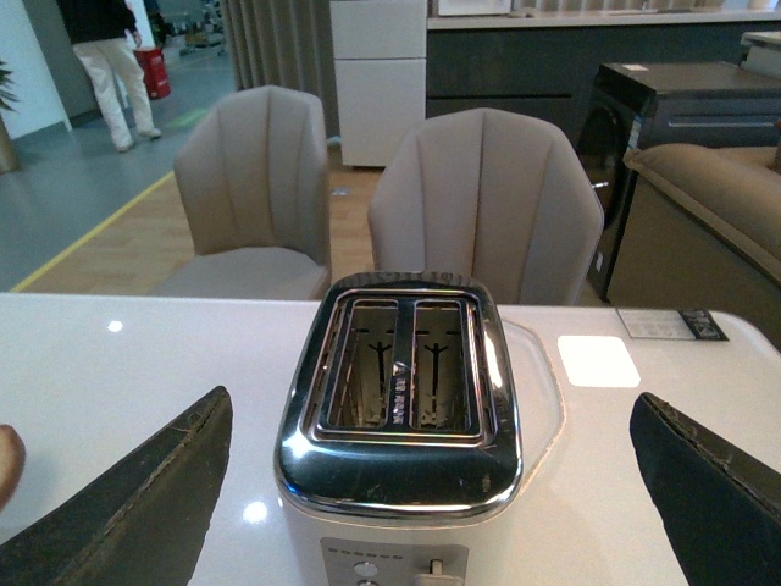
Q: Fingertips: closer than 4.5 inches to the toaster at (403, 403)?
1: Yes
2: No
A: 2
